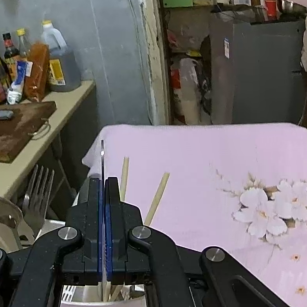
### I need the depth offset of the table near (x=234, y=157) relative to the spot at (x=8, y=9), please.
-20.3 cm

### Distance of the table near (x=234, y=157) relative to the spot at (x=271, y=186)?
9.9 cm

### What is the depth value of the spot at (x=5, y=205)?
18.4 cm

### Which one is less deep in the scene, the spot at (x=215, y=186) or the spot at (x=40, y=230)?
The spot at (x=40, y=230)

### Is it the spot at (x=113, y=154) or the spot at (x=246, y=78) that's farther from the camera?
The spot at (x=246, y=78)

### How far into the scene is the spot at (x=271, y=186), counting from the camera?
38.9 cm

